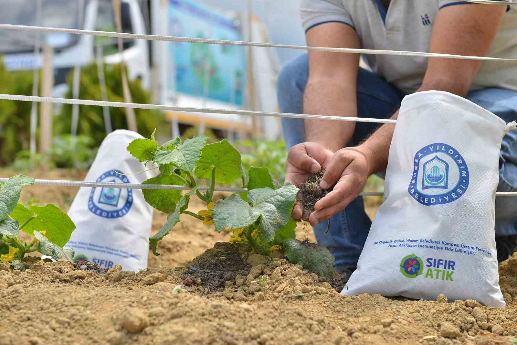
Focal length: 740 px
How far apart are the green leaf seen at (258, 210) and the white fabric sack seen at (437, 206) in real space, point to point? 0.29 m
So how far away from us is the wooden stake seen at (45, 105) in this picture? 3.09 m
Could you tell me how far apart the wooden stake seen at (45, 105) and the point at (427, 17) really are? 1.97 m
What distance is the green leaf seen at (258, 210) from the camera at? 1.21 m
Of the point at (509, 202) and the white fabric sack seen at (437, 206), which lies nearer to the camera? The white fabric sack seen at (437, 206)
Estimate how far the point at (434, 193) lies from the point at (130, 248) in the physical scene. 0.64 m
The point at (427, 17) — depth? 1.56 m
